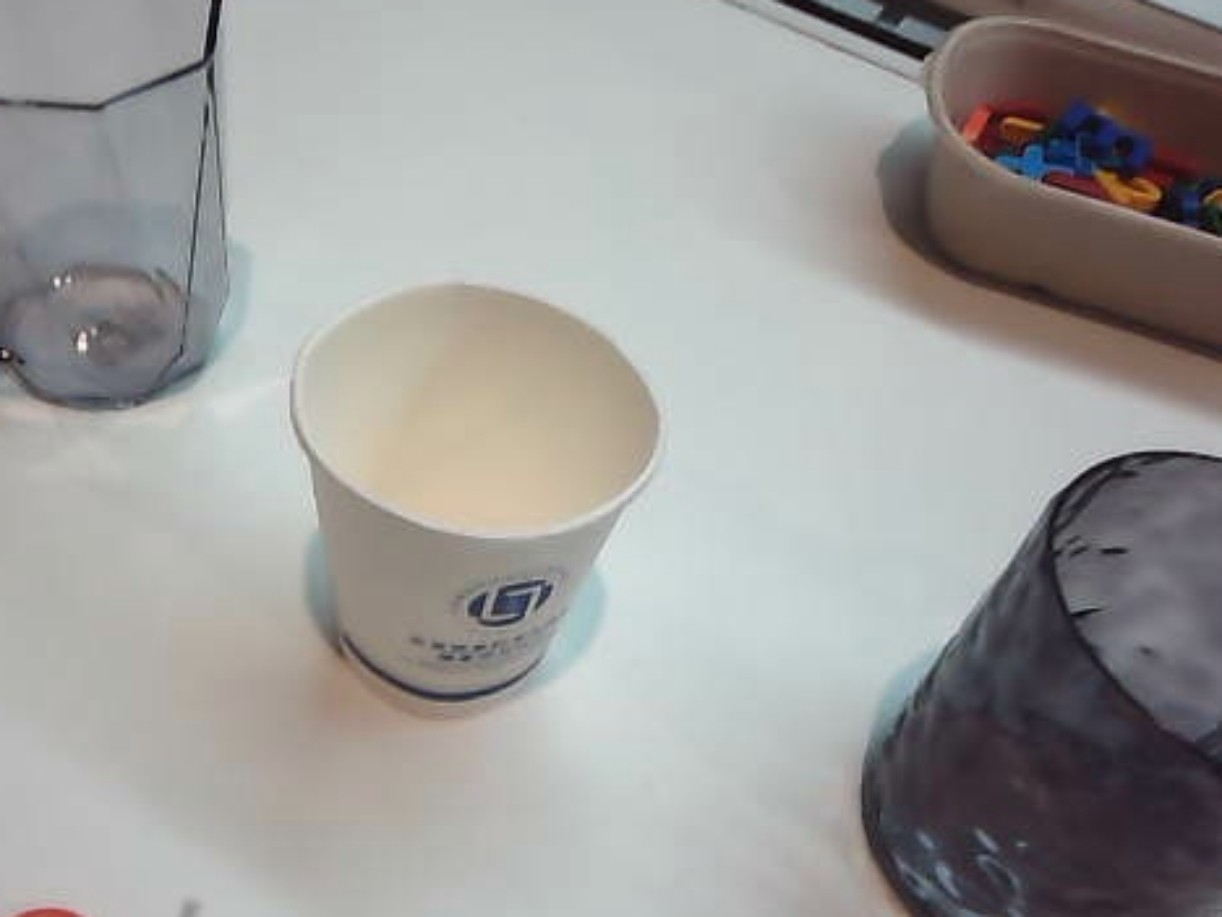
Operator: the white paper cup @ (479,434) or the dark tumbler @ (1082,787) nearer to camera
Robot: dark tumbler
